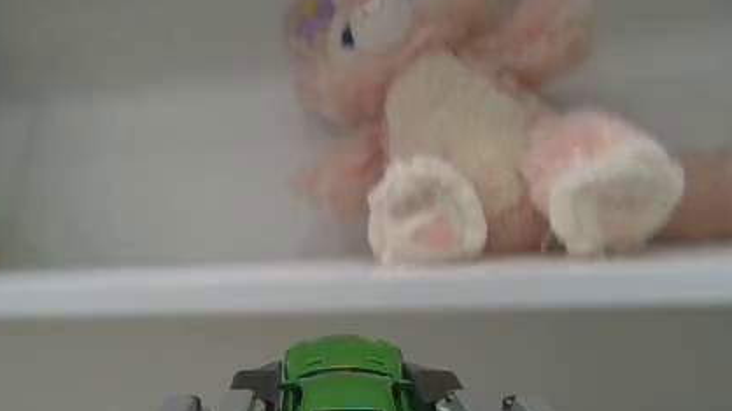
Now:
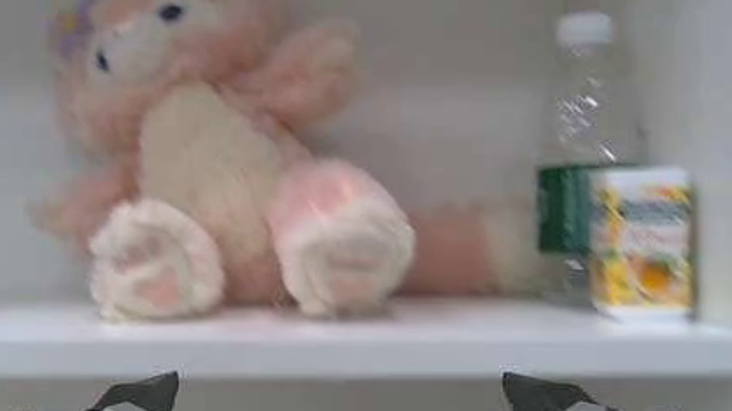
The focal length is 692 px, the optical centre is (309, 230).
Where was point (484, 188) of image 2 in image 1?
[723, 135]
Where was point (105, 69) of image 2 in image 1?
[351, 46]
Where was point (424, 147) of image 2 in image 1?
[656, 98]
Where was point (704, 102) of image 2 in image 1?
out of view
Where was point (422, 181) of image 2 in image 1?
[655, 132]
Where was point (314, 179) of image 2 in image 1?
[571, 127]
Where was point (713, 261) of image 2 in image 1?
out of view
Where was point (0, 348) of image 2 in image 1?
[312, 286]
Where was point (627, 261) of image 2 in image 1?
out of view
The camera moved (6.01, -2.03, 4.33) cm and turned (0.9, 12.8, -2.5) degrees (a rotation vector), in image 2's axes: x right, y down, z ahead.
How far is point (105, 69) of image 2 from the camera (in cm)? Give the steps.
In image 1: (351, 46)
Lens distortion: small
With the camera's turn undone = (351, 46) rotated by (-0.9, -12.8, 2.5) degrees = (203, 54)
Shift in x = 203 - 105 = 98 px
Pixels from centre = 203 - 309 = -106 px
Depth = (focal length * move right - pixels from centre * move ahead) / shift = (692 * 6.01 - (-106) * 4.33) / 98 = (4158.92 - (-458.98)) / 98 = 4617.9 / 98 = 47.1 cm
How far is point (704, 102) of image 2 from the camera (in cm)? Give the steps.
In image 1: out of view, so can't triangulate
Depth by eye ≈ 34.8 cm
